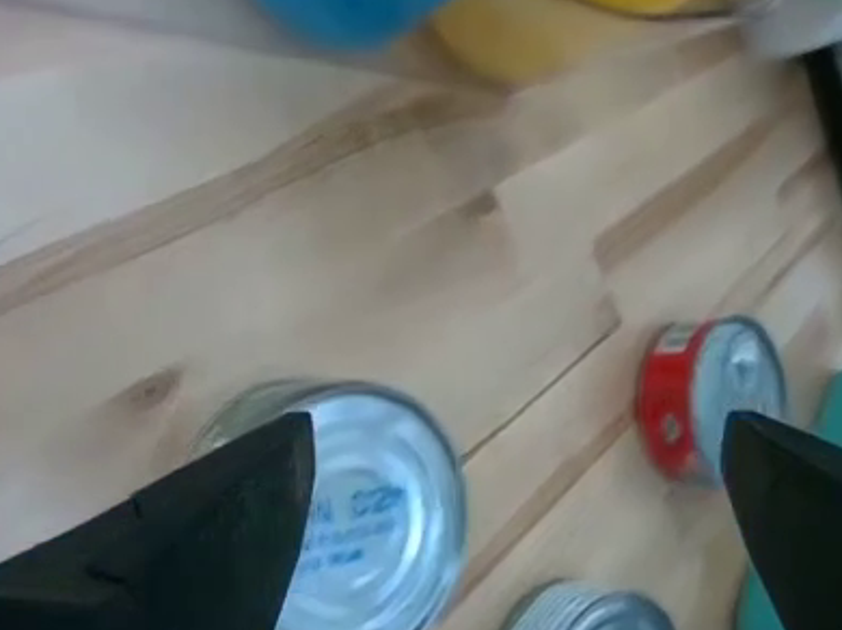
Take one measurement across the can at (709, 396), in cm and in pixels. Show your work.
Actual span ≈ 7.2 cm
Endpoints: (701, 325), (720, 479)
Apparent span = √((720 - 701)² + (479 - 325)²) = 155 px
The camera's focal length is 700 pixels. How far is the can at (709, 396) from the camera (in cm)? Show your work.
Depth = focal length · actual span / apparent span = 700 · 7.2 / 155 = 32.5 cm
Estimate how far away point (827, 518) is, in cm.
8.2
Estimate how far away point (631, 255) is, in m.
0.343
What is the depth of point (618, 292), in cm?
33.5
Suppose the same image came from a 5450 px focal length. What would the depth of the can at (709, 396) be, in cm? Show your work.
Depth = focal length · actual span / apparent span = 5450 · 7.2 / 155 = 253.2 cm
